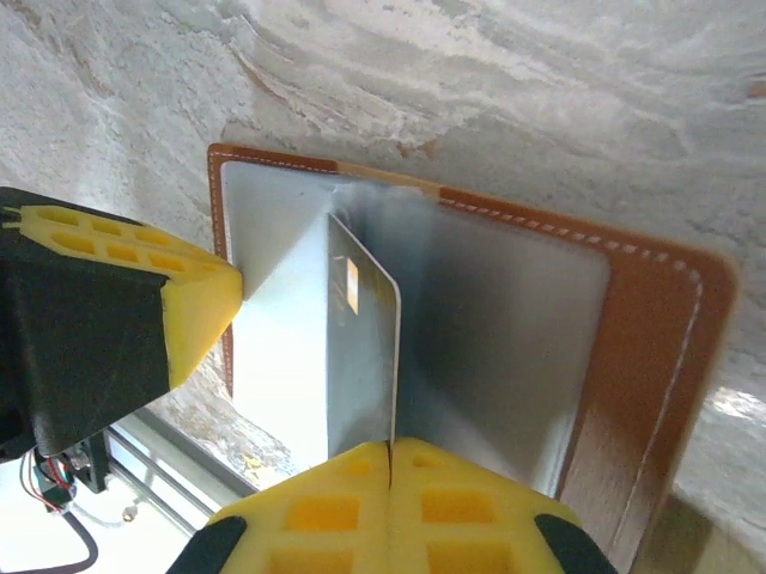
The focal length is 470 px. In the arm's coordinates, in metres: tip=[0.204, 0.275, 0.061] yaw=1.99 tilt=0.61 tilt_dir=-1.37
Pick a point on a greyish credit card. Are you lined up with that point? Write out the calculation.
Greyish credit card: pixel (359, 347)
Spot straight below the gripper: (464, 389)
Offset right in the picture ≈ -0.023 m
Offset up in the picture ≈ 0.011 m
Picture right, in the arm's axes = (cos(yaw), sin(yaw)) = (cos(1.99), sin(1.99)) = (-0.407, 0.913)
Picture up, in the arm's axes = (-sin(yaw), cos(yaw)) = (-0.913, -0.407)
Move = offset right × picture right + offset up × picture up = -0.023 × (-0.407, 0.913) + 0.011 × (-0.913, -0.407) = (-0.001, -0.025) m
Goal = tip + move = (0.204, 0.275) + (-0.001, -0.025) = (0.203, 0.250) m
Distance to move = √((-0.001)² + (-0.025)²) = 0.025 m
Lined up (within 0.02 m)? 0.025 ≥ 0.02, so no
